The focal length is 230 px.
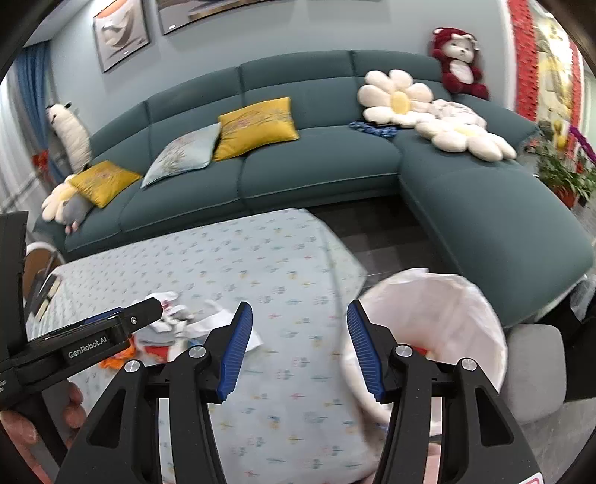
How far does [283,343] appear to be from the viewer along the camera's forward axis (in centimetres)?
32.5

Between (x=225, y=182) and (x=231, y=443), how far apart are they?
0.911 metres

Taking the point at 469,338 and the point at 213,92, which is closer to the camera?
the point at 469,338

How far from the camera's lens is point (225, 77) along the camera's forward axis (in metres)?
1.106

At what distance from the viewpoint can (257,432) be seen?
23.1 cm

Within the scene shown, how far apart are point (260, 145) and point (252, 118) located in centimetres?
18.1

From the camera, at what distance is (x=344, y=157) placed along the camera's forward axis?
2.881 feet

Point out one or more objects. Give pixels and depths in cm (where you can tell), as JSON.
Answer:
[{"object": "teal L-shaped sofa", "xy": [298, 179], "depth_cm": 88.7}, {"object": "red plush toy", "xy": [458, 63]}, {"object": "grey stool", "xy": [536, 365]}, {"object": "white liner", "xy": [436, 328], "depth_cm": 37.4}]

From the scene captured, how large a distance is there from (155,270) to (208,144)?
81.5cm

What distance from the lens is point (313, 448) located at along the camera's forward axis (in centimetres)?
20.7

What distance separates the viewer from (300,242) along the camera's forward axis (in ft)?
1.555

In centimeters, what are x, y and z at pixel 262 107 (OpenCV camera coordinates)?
(-20.4, -77.8, 107.0)

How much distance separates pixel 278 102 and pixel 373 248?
0.938 m

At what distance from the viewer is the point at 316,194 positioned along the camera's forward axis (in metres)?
0.938

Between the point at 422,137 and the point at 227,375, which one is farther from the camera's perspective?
the point at 422,137

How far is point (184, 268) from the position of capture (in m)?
0.477

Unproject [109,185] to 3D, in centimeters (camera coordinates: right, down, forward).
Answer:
(-118.8, -40.6, 103.9)

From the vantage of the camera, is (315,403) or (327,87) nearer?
(315,403)
